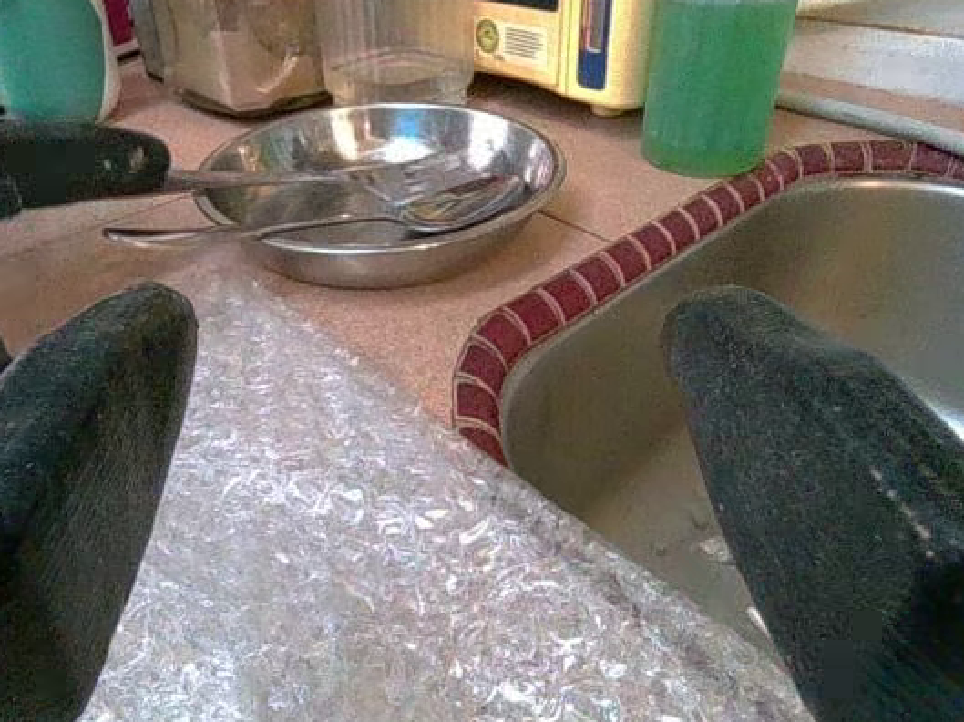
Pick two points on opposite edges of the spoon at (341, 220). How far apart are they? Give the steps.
Real size ~ 16.2 cm
Opposite edges: (166, 245), (520, 196)
Size in pixels = sqrt((520 - 166)**2 + (245 - 196)**2) = 357 px
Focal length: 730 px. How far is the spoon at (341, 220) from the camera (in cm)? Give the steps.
Depth = focal length * real size / size in pixels = 730 * 16.2 / 357 = 33.1 cm
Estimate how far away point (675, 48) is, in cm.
34.4
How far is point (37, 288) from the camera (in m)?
0.32
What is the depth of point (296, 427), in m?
0.20
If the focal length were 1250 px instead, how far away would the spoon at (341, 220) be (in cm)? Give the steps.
Depth = focal length * real size / size in pixels = 1250 * 16.2 / 357 = 56.7 cm
